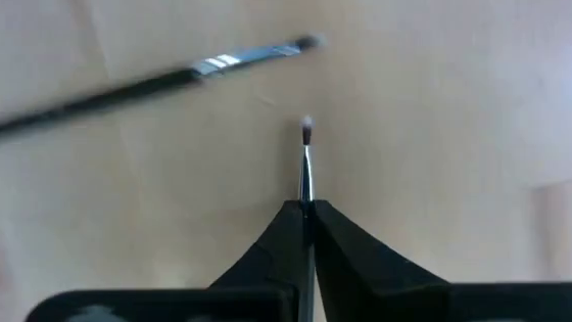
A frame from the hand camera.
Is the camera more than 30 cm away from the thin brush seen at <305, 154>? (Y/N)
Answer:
N
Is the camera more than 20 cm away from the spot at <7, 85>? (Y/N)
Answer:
N
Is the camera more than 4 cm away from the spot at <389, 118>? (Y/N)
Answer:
Y
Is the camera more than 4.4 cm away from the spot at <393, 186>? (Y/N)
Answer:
Y
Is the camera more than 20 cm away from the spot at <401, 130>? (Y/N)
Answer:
N
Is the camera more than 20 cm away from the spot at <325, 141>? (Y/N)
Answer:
N
